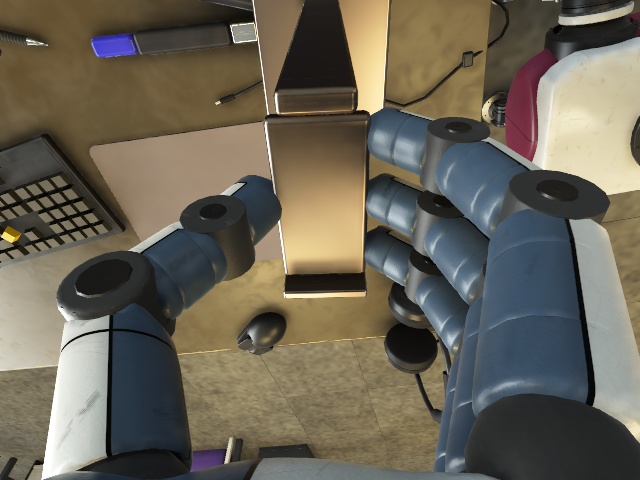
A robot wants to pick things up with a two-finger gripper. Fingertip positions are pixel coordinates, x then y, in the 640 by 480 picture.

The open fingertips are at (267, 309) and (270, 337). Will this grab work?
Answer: No

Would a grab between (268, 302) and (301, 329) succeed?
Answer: No

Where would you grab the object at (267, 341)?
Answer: [[251, 313], [285, 333]]

